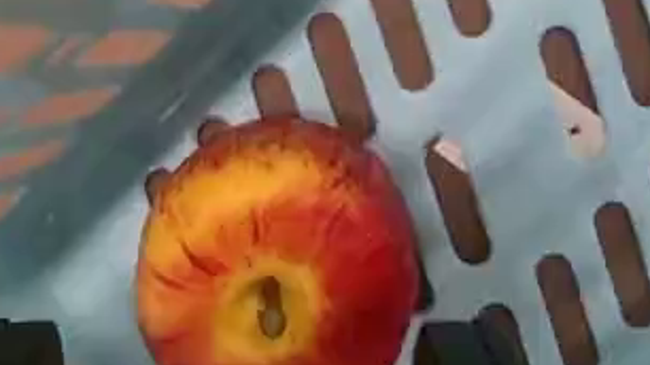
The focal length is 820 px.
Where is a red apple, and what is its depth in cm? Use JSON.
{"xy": [279, 264], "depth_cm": 17.8}
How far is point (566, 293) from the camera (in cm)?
23.3
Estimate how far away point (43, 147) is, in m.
0.198
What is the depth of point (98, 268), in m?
0.241
